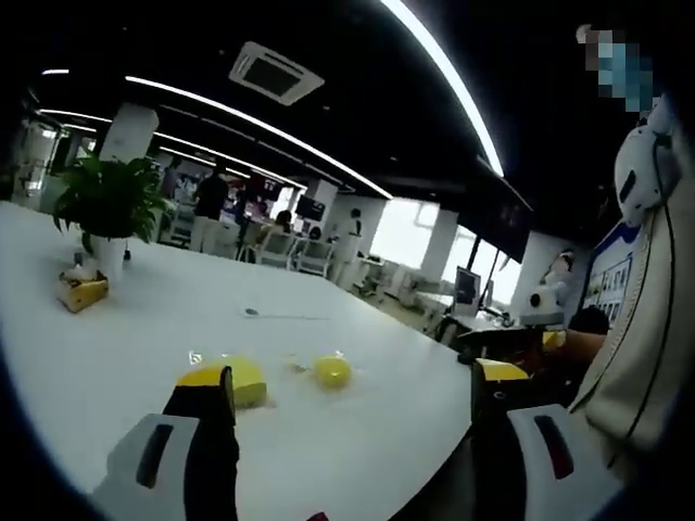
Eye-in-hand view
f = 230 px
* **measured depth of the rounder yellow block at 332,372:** 16.2 inches
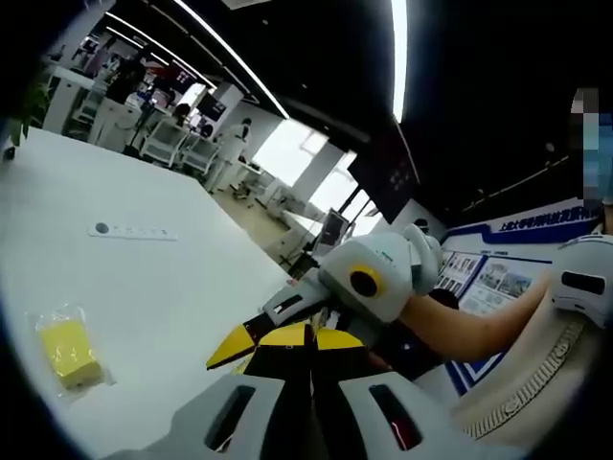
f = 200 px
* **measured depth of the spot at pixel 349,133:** 157.9 inches
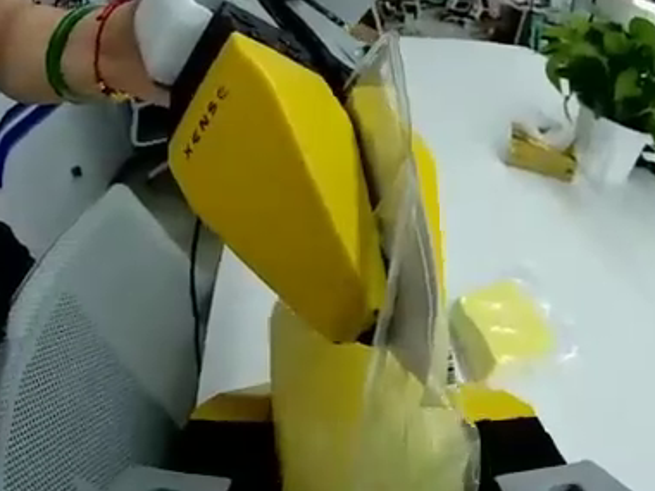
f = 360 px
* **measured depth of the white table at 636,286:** 14.1 inches
